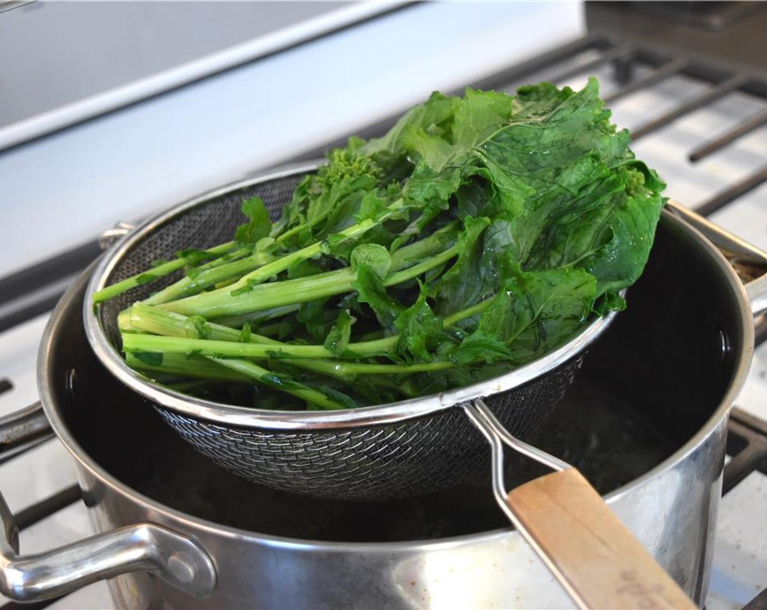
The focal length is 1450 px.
1. Please give distance of the green leafy vegetable located at (x=414, y=259) from the strainer rim located at (x=293, y=418).
A: 7.6 cm B: 15.5 cm
A
2. Which one is closer up, the metal grate bar located at (x=693, y=105) or the mesh strainer located at (x=318, y=437)?
A: the metal grate bar B: the mesh strainer
B
